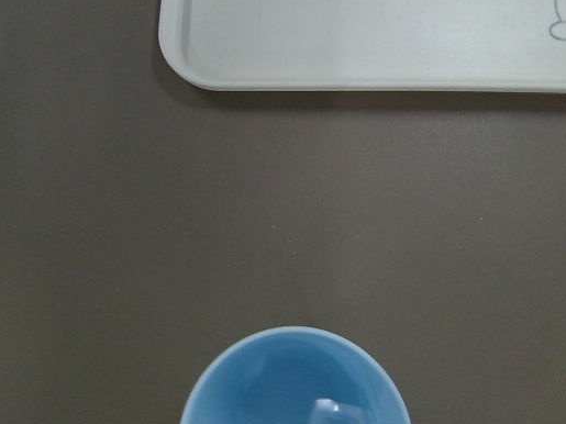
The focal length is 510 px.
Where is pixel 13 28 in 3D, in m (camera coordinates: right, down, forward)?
(-0.159, -0.109, 0.292)

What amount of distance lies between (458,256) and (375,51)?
12.1 cm

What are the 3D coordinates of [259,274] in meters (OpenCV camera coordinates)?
(-0.012, 0.032, 0.260)

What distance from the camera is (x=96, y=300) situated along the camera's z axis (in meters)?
0.258

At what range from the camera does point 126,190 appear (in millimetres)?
270

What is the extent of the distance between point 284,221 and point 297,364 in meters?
0.072

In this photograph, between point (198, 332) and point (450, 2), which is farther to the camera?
point (450, 2)

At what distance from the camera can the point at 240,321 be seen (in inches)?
10.05

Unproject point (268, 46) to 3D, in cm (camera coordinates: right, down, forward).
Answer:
(-0.8, -9.4, 28.7)

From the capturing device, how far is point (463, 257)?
262 mm

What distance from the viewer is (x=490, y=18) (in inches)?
11.40

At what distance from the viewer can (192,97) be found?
0.282 m

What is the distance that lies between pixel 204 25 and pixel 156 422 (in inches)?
8.46

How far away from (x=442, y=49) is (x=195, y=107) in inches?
5.56

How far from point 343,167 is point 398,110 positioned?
4.5 cm

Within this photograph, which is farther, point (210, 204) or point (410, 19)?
point (410, 19)

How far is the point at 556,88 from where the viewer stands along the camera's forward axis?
0.897ft

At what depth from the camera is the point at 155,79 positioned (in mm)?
284

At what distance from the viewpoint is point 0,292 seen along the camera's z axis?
0.259m

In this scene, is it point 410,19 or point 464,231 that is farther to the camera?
point 410,19

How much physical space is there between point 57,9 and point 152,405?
23.1 centimetres
